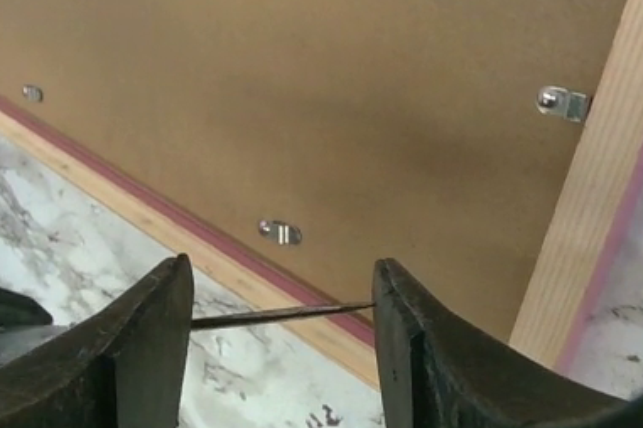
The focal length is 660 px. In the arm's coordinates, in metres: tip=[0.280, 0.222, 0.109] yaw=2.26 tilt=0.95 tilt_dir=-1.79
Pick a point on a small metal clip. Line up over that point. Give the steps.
Small metal clip: pixel (561, 103)
Spot straight below the gripper: (459, 210)
Gap right in the picture ≈ 0.031 m
Gap up in the picture ≈ 0.034 m
Picture right, in the arm's axes = (cos(yaw), sin(yaw)) = (cos(2.26), sin(2.26)) = (-0.636, 0.772)
Picture up, in the arm's axes = (-sin(yaw), cos(yaw)) = (-0.772, -0.636)
Move = gap right × picture right + gap up × picture up = 0.031 × (-0.636, 0.772) + 0.034 × (-0.772, -0.636) = (-0.046, 0.002) m
Goal = tip + move = (0.280, 0.222) + (-0.046, 0.002) = (0.234, 0.224) m
Length of the move = √((-0.046)² + 0.002²) = 0.046 m
Already lined up (within 0.02 m)? 0.046 ≥ 0.02, so no
